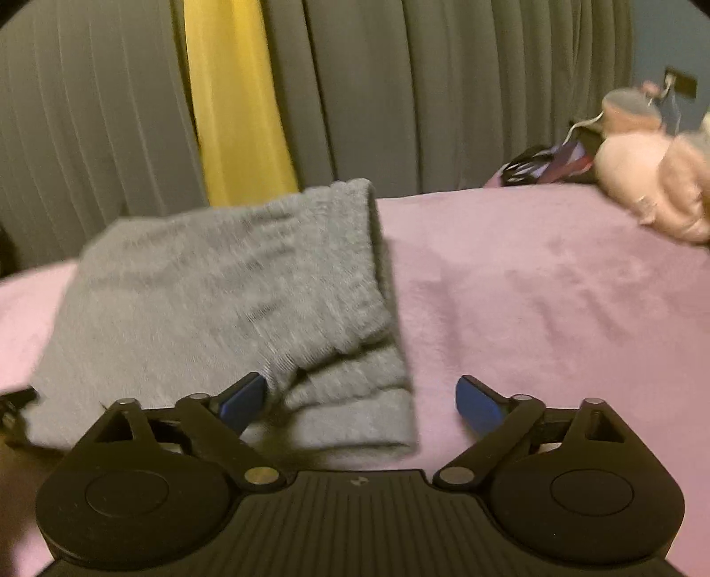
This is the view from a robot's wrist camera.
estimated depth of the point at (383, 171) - 1.095 meters
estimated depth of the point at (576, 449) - 0.057 meters
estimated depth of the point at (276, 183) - 1.028 meters
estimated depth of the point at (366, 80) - 0.878 meters
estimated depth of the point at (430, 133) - 1.037 meters
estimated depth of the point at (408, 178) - 1.130 meters
